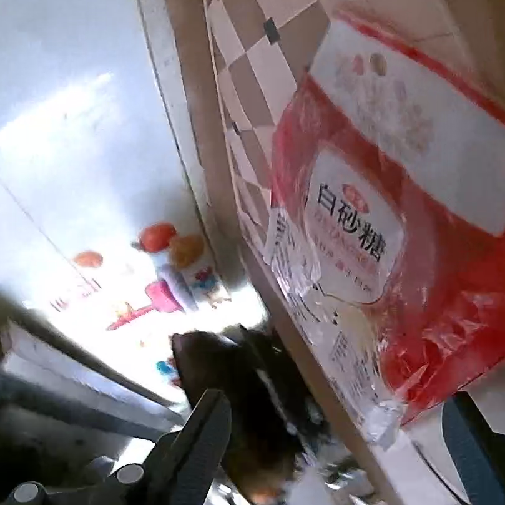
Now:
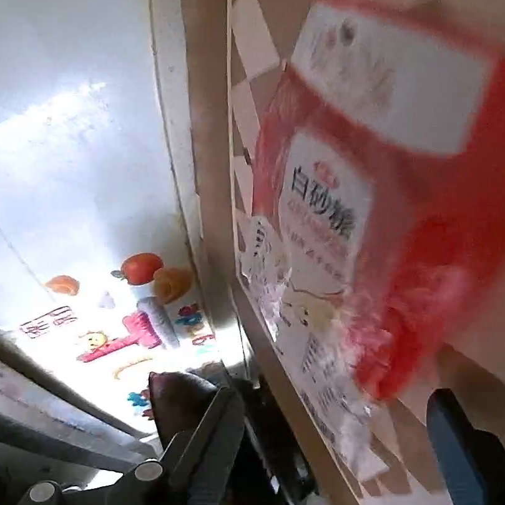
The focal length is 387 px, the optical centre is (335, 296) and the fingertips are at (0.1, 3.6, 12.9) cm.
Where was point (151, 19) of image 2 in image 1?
[142, 17]
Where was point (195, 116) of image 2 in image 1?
[190, 96]
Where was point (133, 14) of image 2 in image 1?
[125, 15]
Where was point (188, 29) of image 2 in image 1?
[174, 22]
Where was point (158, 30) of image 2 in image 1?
[149, 27]
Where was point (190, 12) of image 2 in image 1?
[174, 9]
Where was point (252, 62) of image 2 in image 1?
[229, 53]
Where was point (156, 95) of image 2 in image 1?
[156, 83]
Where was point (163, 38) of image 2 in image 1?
[155, 33]
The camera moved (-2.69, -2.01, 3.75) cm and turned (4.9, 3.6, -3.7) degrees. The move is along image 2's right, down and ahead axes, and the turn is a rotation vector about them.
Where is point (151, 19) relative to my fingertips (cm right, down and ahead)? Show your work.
In image 1: (142, 17)
Lens distortion: too large to triangulate
Depth by eye ≈ 18.9 cm
Right of the camera ≈ -12.5 cm
Down from the camera ≈ -18.9 cm
Offset = (right, down, depth) - fingertips = (-12.5, -18.9, 18.9) - (0.1, 3.6, 12.9) = (-12.6, -22.5, 6.0) cm
Between the fingers? no
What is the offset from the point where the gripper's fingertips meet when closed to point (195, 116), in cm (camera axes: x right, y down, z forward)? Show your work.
In image 1: (190, 96)
Lens distortion: too large to triangulate
Depth by eye ≈ 26.4 cm
Right of the camera ≈ -11.0 cm
Down from the camera ≈ -14.1 cm
Offset = (right, down, depth) - fingertips = (-11.0, -14.1, 26.4) - (0.1, 3.6, 12.9) = (-11.1, -17.7, 13.5) cm
Between the fingers? no
